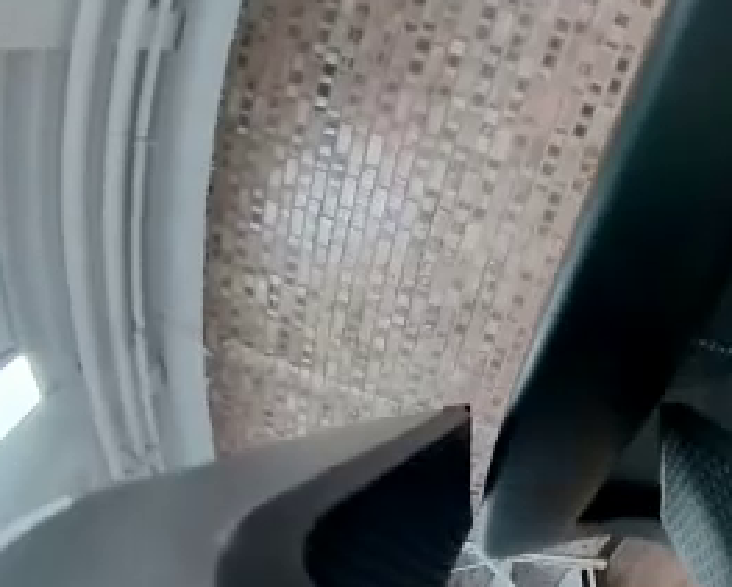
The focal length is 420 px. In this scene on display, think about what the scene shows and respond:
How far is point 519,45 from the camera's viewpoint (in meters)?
1.152

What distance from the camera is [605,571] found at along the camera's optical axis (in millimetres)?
2128

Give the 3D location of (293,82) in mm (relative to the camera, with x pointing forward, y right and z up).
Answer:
(1503, -305, 734)

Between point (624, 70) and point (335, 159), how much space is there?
107.7 cm

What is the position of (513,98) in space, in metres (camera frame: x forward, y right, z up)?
(1.234, 0.443, 0.641)

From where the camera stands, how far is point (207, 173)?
1.800 meters

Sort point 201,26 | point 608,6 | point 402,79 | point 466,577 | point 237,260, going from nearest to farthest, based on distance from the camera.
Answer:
1. point 608,6
2. point 402,79
3. point 201,26
4. point 237,260
5. point 466,577

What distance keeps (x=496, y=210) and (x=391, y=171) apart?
1.325 feet

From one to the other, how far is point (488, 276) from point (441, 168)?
44.4 centimetres

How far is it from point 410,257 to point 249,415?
1320 mm

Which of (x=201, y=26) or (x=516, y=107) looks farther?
(x=201, y=26)

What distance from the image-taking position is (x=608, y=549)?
2092mm

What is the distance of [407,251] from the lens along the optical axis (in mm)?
1622

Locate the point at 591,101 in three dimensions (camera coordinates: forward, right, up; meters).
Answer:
(1.135, 0.691, 0.629)

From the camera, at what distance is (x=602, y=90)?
110.4cm

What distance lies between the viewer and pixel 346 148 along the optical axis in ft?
5.031

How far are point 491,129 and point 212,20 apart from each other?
1.155m

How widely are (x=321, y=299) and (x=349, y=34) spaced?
3.357ft

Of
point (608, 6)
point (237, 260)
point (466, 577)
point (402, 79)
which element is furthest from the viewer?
point (466, 577)

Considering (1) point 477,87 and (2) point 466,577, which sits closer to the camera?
(1) point 477,87

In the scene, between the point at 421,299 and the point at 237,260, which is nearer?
the point at 421,299

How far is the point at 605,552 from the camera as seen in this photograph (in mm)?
2112

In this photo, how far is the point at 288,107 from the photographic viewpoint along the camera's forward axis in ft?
5.088
